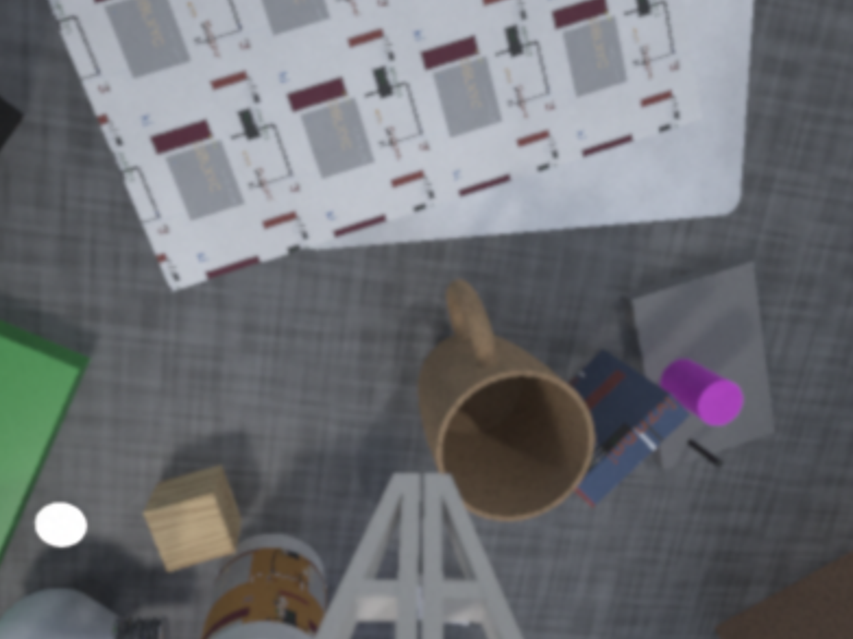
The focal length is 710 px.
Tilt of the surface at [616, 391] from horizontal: 90°
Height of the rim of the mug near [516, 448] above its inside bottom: 9.2 centimetres
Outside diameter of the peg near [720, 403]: 2.5 centimetres
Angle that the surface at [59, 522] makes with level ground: 0°
